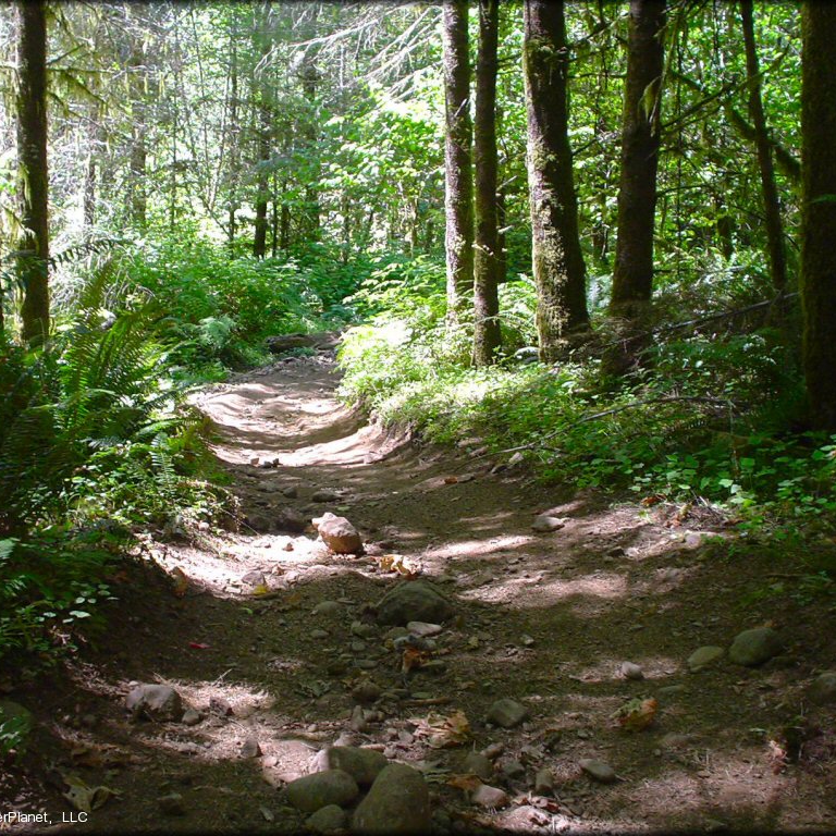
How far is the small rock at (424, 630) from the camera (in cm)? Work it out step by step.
Edge pixels: (406, 626), (441, 631)
Real span ≈ 20.0 cm
Span in pixels = √((441 - 406)² + (631 - 626)²) = 35 px
Focal length ≈ 730 px
Depth = focal length · real span / span in pixels = 730 · 20.0 / 35 = 417.1 cm
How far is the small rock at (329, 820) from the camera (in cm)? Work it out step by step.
Edge pixels: (305, 821), (348, 821)
Real span ≈ 14.1 cm
Span in pixels = 348 - 305 = 43 px
Depth = focal length · real span / span in pixels = 730 · 14.1 / 43 = 239.4 cm
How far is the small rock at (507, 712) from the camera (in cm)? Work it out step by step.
Edge pixels: (487, 714), (528, 714)
Real span ≈ 17.7 cm
Span in pixels = 528 - 487 = 41 px
Depth = focal length · real span / span in pixels = 730 · 17.7 / 41 = 315.1 cm
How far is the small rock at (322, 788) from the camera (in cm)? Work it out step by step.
Edge pixels: (285, 796), (358, 785)
Real span ≈ 26.0 cm
Span in pixels = √((358 - 285)² + (796 - 785)²) = 74 px
Depth = focal length · real span / span in pixels = 730 · 26.0 / 74 = 256.5 cm
